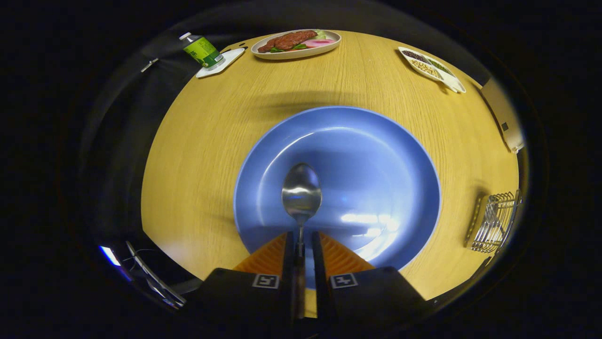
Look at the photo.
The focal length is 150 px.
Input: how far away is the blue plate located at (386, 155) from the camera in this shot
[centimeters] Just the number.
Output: 15.2
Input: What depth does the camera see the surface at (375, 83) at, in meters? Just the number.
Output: 0.179
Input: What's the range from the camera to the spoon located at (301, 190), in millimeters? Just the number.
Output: 151
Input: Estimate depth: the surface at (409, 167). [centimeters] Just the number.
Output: 14.1
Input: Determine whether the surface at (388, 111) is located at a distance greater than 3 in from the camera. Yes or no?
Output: yes
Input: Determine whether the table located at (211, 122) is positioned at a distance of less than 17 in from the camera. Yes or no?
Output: yes
